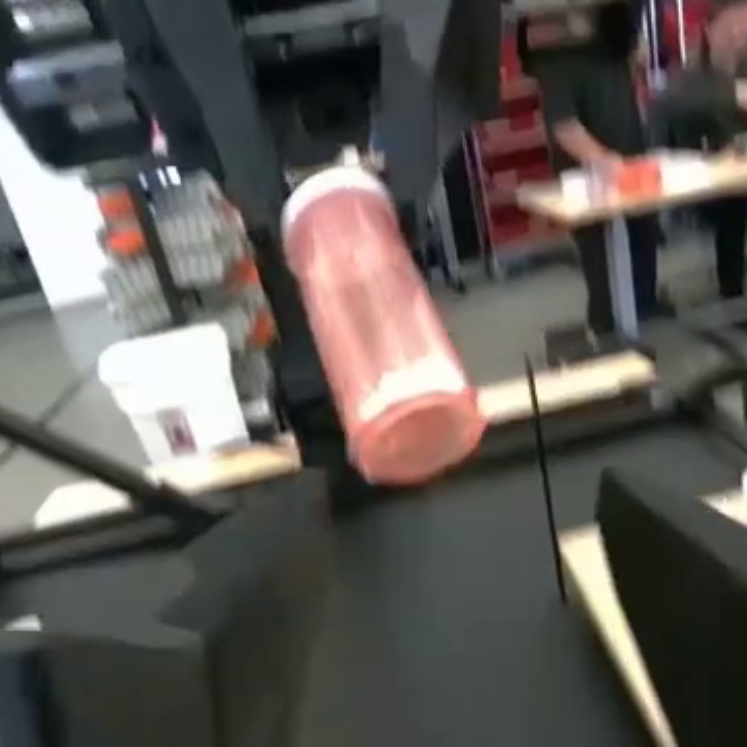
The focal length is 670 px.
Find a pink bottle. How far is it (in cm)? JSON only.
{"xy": [405, 395], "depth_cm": 11.5}
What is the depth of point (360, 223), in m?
0.139
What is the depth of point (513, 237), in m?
4.113
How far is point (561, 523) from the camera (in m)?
0.547
